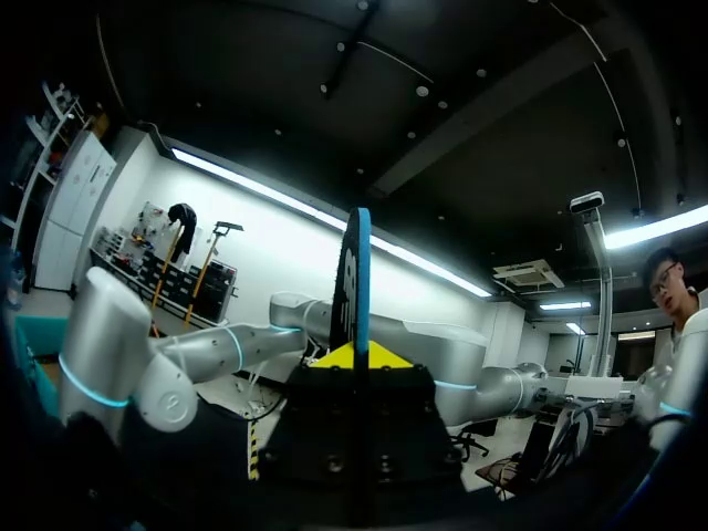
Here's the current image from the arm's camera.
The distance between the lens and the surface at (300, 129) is 2682 mm.
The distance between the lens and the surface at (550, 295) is 3870 mm.
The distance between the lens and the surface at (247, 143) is 2773 mm.
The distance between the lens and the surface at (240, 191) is 3039 mm.
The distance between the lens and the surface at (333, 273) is 3334 mm.
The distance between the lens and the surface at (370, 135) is 2497 mm.
